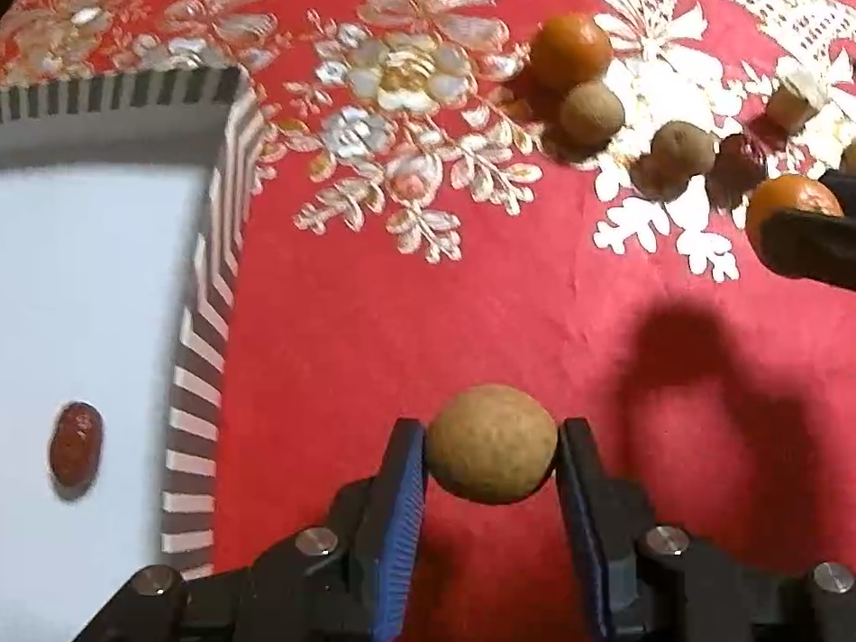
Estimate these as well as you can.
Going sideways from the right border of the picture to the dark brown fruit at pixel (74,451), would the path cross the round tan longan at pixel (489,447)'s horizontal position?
yes
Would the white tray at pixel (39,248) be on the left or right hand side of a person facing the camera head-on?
right
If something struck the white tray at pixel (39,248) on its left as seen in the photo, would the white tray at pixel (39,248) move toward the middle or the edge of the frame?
the middle
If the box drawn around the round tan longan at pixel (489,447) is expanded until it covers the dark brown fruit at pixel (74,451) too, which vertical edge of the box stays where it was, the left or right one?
right
